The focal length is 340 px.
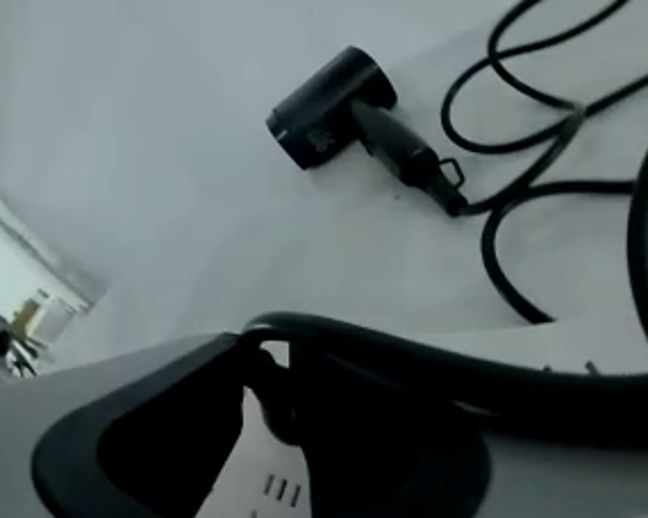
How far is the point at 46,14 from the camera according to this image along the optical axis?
1.337 feet

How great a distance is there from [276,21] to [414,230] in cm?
32.9

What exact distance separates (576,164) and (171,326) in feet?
1.078

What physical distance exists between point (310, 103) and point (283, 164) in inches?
4.65

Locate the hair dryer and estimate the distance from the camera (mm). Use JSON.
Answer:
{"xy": [330, 110], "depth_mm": 281}

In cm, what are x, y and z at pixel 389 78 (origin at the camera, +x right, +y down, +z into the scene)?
(7.9, -19.4, 34.3)

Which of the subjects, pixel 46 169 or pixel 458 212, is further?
pixel 46 169

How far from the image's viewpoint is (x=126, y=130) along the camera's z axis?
2.034ft

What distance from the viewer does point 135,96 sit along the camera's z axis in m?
0.529

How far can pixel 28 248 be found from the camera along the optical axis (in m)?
2.424

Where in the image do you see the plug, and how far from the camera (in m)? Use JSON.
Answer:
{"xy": [394, 146], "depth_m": 0.214}

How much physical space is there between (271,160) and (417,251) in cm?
29.1

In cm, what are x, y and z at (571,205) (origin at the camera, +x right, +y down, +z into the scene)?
(11.3, -1.8, 14.3)

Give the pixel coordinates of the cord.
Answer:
[605,373]

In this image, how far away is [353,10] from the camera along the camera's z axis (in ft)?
1.042

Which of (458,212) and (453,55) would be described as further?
(453,55)

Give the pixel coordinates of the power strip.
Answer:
(258, 505)

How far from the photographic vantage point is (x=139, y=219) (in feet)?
3.082

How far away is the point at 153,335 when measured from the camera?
0.323m

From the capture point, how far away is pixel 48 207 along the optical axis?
1266 millimetres
